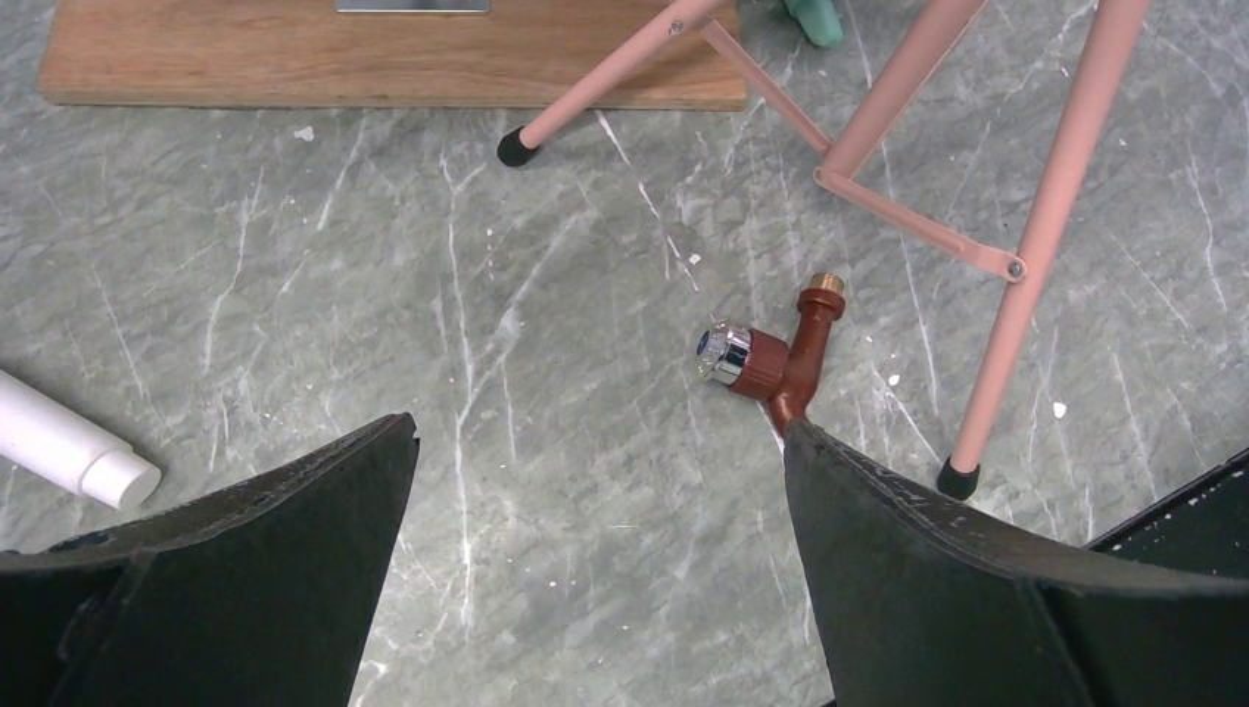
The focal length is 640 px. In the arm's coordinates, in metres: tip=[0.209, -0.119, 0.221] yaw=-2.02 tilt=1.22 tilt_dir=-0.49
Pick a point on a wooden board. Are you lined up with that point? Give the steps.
Wooden board: at (140, 52)
Going straight down, the gripper lands at: (573, 514)
Error right in the image ≈ -0.281 m
Error up in the image ≈ 0.274 m
Image right, in the arm's axes = (cos(yaw), sin(yaw)) = (cos(-2.02), sin(-2.02)) = (-0.434, -0.901)
Image up, in the arm's axes = (-sin(yaw), cos(yaw)) = (0.901, -0.434)
Move = error right * image right + error up * image up = -0.281 * (-0.434, -0.901) + 0.274 * (0.901, -0.434) = (0.369, 0.134) m
Target = tip + move = (0.209, -0.119) + (0.369, 0.134) = (0.578, 0.015) m
Length of the move = sqrt(0.369^2 + 0.134^2) = 0.393 m
Lined up (within 0.02 m)? 0.393 >= 0.02, so no
